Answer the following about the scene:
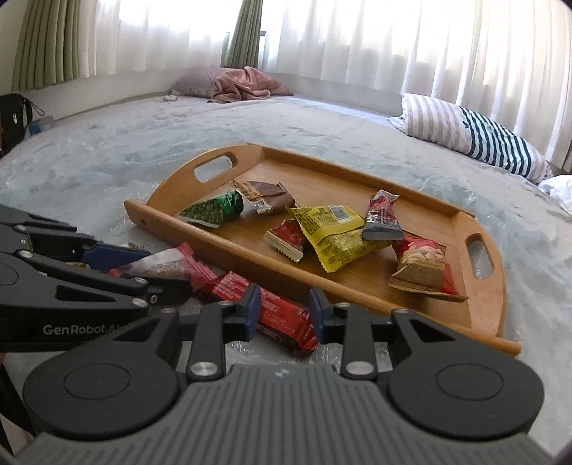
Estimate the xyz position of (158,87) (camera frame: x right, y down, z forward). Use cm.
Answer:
(-64.7, -72.8, 113.1)

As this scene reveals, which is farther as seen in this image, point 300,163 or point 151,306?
point 300,163

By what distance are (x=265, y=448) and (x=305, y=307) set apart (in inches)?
6.05

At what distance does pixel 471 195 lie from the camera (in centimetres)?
36.0

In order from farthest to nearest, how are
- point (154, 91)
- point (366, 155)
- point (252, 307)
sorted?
1. point (154, 91)
2. point (366, 155)
3. point (252, 307)

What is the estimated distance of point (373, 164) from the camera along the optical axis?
1.609 ft

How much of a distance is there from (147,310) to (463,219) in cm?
37.4

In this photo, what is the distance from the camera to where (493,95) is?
3.518 feet

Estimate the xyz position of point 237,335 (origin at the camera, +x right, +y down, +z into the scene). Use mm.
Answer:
(-18, 41, 95)

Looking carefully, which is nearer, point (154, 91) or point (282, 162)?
point (282, 162)

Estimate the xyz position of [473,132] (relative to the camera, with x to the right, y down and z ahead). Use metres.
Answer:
(0.853, -0.429, 0.920)

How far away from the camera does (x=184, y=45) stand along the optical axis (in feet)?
3.567

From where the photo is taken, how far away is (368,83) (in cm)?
140.3

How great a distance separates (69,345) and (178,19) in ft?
4.848

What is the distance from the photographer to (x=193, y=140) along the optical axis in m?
0.469

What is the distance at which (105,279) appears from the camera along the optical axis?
0.100 metres

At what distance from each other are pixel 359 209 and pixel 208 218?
17.9 centimetres

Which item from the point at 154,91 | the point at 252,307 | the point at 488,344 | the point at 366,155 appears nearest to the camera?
the point at 252,307

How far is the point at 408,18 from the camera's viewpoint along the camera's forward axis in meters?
1.070

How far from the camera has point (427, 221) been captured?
1.035ft

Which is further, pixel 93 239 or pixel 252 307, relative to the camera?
pixel 93 239

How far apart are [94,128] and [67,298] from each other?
697 mm

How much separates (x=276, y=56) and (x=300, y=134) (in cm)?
129.0
